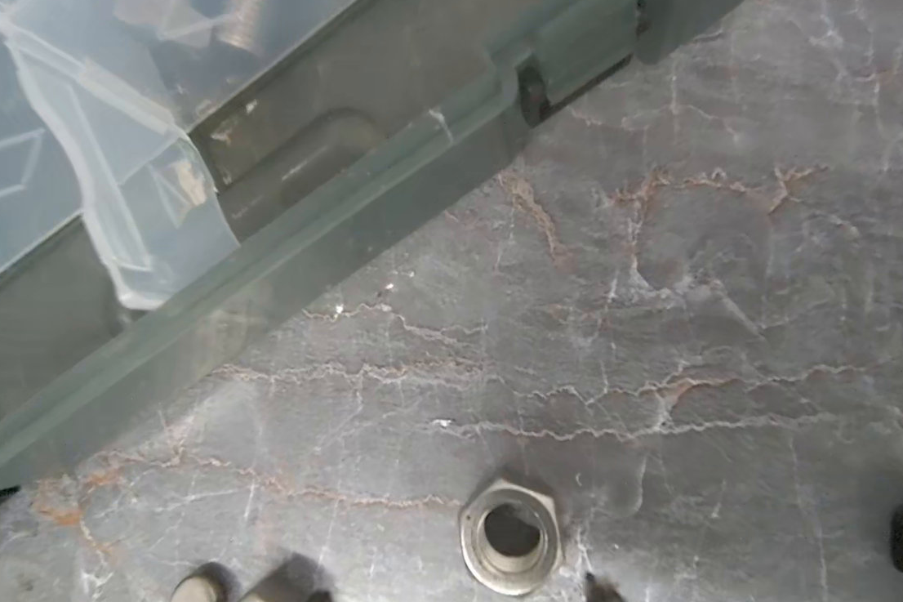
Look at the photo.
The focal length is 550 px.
Width of the silver nut @ (512,543) please. I need it in inches.
1.0 inches

If I'm looking through this camera, how far away is the silver nut @ (512,543), in inches?
5.5 inches

